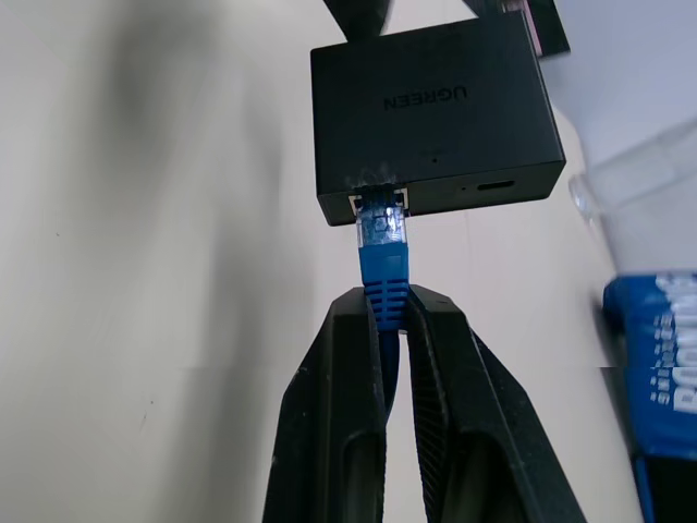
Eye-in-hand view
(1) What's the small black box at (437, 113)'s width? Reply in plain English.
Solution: My estimate is 5.4 cm.
